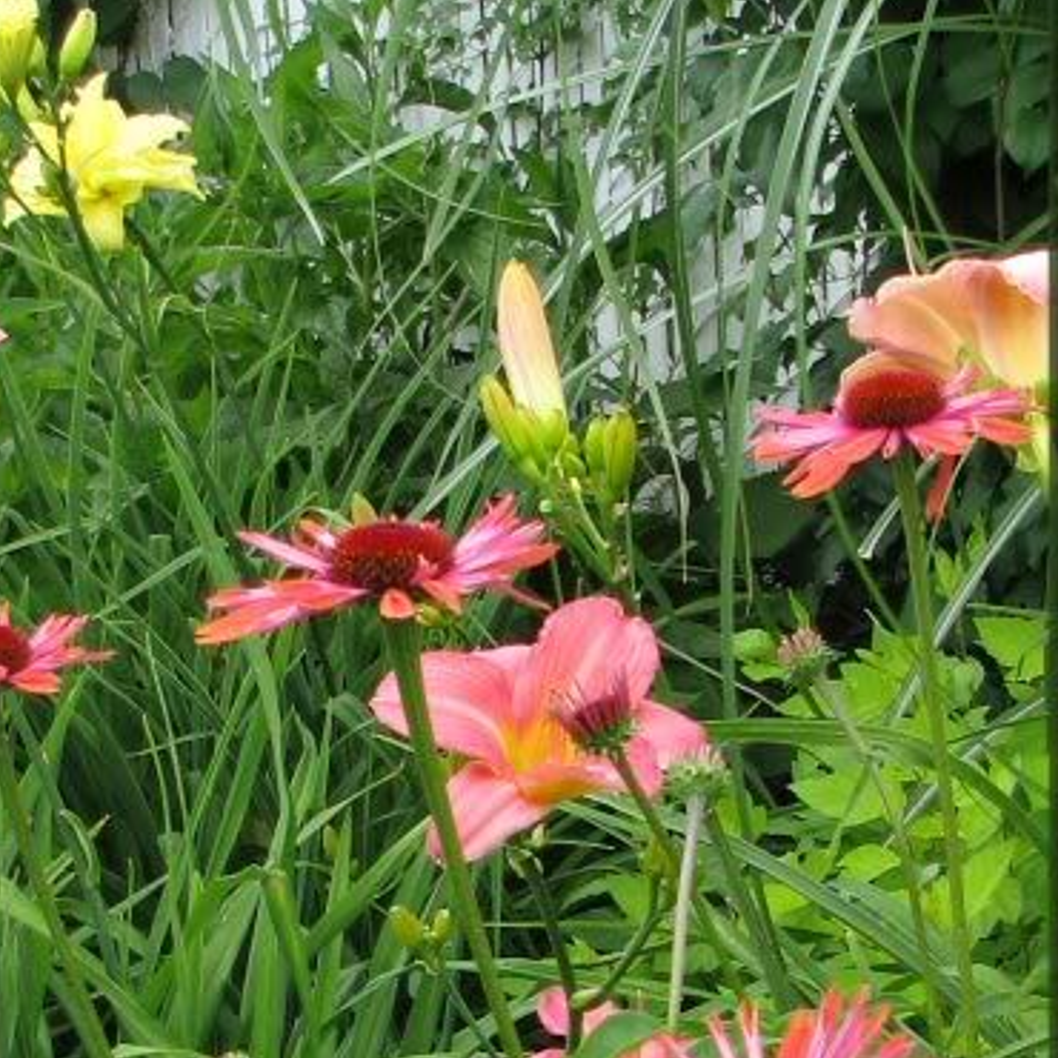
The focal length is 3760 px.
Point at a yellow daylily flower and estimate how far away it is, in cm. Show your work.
Position in the image: (101, 164)
Opposite edges: (12, 190), (187, 130)
Size in the image = sqrt((187 - 12)^2 + (190 - 130)^2) = 185 px
Physical size: about 8.4 cm
Depth = focal length * physical size / size in the image = 3760 * 8.4 / 185 = 170.7 cm
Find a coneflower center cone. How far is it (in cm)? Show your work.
Position in the image: (390, 553)
Opposite edges: (330, 564), (450, 541)
Size in the image = sqrt((450 - 330)^2 + (564 - 541)^2) = 122 px
Physical size: about 3.3 cm
Depth = focal length * physical size / size in the image = 3760 * 3.3 / 122 = 101.7 cm
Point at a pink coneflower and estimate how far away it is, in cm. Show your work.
Position in the image: (381, 570)
Opposite edges: (207, 604), (553, 541)
Size in the image = sqrt((553 - 207)^2 + (604 - 541)^2) = 352 px
Physical size: about 9.5 cm
Depth = focal length * physical size / size in the image = 3760 * 9.5 / 352 = 101.5 cm
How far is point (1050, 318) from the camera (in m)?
1.17
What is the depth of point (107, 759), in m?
1.88
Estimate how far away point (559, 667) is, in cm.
107.5
